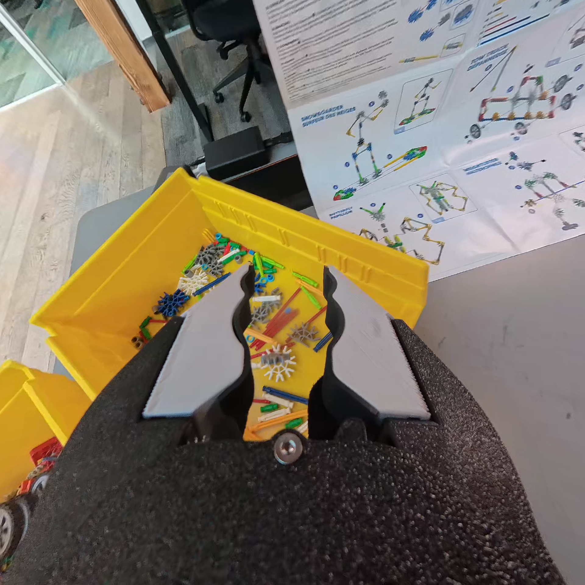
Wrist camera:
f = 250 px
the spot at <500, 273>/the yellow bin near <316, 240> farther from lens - the spot at <500, 273>
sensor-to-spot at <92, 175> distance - 1769 mm
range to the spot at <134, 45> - 1638 mm
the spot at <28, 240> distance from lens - 1600 mm
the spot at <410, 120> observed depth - 318 mm
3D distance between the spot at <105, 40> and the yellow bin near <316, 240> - 2407 mm
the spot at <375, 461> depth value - 50 mm
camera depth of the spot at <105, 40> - 1577 mm
